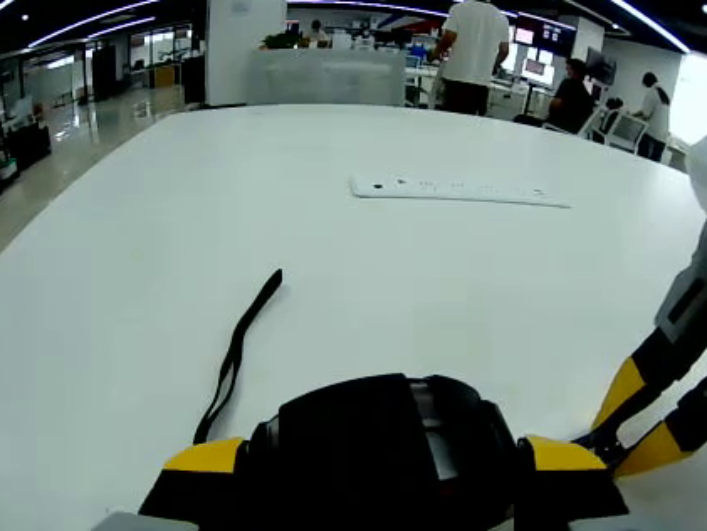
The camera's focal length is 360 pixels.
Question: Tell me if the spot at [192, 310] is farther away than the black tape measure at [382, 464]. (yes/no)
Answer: yes

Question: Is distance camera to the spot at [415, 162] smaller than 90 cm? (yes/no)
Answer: yes

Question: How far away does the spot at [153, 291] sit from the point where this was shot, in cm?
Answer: 24.1

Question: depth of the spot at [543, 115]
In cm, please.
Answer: 303.3

